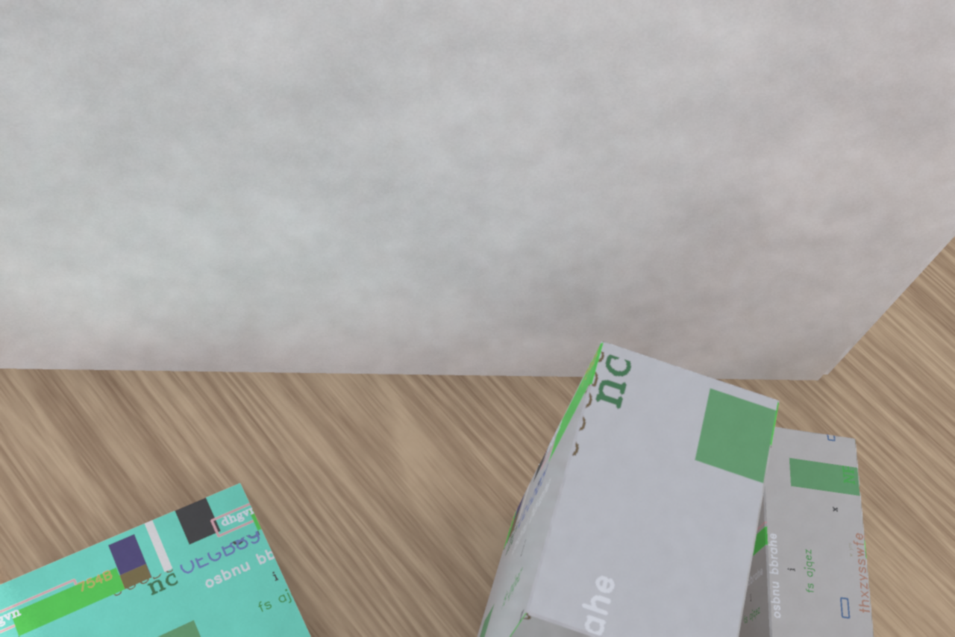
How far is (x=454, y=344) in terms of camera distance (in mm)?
531

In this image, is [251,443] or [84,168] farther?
[251,443]

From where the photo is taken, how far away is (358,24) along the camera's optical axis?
0.345m

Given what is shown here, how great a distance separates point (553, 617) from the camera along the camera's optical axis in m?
0.326

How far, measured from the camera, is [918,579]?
53.9 centimetres

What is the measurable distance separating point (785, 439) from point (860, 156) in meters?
0.155

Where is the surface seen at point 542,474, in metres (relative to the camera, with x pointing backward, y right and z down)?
(-0.437, 0.025, 0.061)

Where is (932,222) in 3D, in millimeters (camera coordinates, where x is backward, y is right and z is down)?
(-461, 189, -40)

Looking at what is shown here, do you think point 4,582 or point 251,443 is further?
point 251,443

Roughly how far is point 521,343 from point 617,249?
0.087 m

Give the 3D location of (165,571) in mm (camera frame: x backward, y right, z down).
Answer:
(-472, -133, 108)

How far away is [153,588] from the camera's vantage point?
468 millimetres

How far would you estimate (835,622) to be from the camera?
478mm

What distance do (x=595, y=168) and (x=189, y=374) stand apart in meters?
0.235

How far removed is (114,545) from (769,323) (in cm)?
31.4

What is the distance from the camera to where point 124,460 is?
511 millimetres

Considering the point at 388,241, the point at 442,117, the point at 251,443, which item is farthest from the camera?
the point at 251,443

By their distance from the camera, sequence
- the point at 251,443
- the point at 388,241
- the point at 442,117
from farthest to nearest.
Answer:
the point at 251,443, the point at 388,241, the point at 442,117

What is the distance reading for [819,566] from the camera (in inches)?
19.30

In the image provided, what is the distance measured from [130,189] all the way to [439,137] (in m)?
0.117

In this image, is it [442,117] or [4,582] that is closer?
[442,117]

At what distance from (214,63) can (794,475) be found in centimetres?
31.7

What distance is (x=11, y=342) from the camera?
1.654ft
